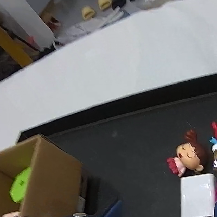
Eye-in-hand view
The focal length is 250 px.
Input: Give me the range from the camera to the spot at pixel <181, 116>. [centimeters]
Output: 32.0 cm from the camera.
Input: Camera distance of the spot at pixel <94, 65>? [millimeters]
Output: The camera is 533 mm from the spot at pixel <94, 65>.
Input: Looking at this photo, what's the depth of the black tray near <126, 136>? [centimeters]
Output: About 35.5 cm from the camera.
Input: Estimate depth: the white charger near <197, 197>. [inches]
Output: 9.0 in from the camera.
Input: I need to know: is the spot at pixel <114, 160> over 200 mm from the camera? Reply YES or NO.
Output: YES
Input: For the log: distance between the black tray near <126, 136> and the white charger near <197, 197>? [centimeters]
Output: I get 14.8 cm.
